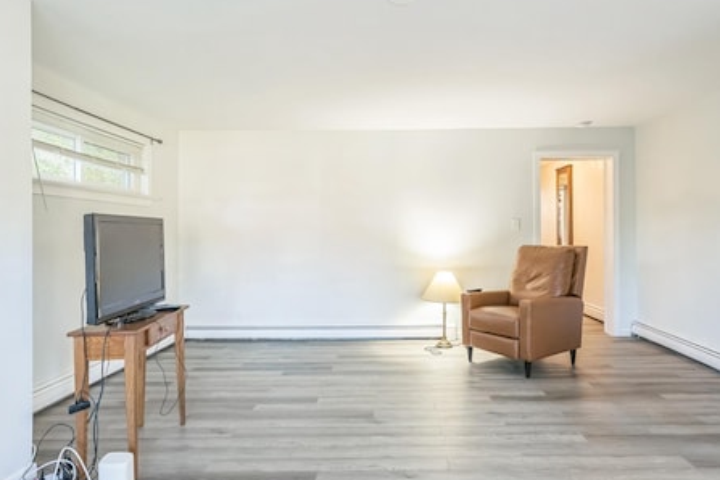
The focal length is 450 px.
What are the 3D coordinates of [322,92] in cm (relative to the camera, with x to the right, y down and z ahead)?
(-27, -112, 341)

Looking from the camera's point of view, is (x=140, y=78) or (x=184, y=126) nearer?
(x=140, y=78)

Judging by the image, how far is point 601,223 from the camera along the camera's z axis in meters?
5.16

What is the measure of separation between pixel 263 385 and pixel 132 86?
2370 millimetres

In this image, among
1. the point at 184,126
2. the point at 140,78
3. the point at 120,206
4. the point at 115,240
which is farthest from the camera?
the point at 184,126

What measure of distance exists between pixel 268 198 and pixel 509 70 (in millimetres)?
2839

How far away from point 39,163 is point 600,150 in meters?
4.82

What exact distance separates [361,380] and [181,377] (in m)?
1.30

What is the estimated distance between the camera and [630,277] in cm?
452

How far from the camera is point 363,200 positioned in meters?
4.74

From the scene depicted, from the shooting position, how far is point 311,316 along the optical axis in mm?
4810

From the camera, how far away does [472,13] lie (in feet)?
6.97

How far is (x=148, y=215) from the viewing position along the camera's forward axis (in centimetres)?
429

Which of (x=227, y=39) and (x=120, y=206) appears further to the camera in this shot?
(x=120, y=206)

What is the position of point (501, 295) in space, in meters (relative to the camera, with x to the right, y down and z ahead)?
(1.31, 0.51, 4.04)

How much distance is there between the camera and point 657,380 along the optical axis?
3.21 m

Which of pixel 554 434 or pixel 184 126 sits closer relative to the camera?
pixel 554 434

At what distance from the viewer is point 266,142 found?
4792mm

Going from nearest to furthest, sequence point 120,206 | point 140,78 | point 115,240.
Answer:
point 115,240 → point 140,78 → point 120,206

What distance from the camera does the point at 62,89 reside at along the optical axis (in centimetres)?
321

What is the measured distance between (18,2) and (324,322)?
11.5 feet

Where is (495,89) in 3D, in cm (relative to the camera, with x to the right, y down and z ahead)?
(102, -112, 326)

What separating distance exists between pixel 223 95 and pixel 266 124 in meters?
0.94
